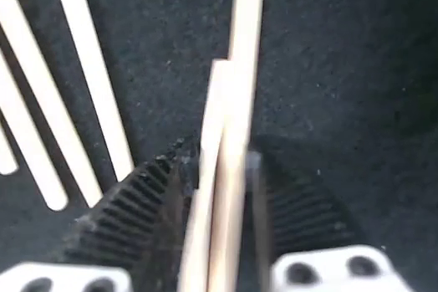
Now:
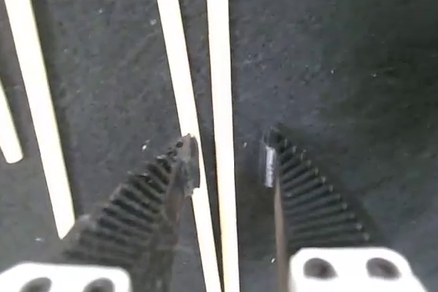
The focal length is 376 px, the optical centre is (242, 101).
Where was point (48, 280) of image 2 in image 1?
on the gripper
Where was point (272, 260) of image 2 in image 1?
hidden
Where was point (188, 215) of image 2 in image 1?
hidden
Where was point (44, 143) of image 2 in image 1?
hidden
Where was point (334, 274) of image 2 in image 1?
on the gripper
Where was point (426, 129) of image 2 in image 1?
out of view
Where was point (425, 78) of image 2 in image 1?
out of view
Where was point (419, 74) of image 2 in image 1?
out of view
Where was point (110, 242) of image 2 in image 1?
on the gripper
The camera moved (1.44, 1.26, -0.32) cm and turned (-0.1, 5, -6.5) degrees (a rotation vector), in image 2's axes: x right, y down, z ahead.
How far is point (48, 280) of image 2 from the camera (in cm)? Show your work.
Same point in image 1: it moves with the camera, so can't triangulate
Estimated depth ~ 7.3 cm
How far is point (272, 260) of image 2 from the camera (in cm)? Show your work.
Same point in image 1: hidden, so can't triangulate
Estimated depth ~ 15.4 cm
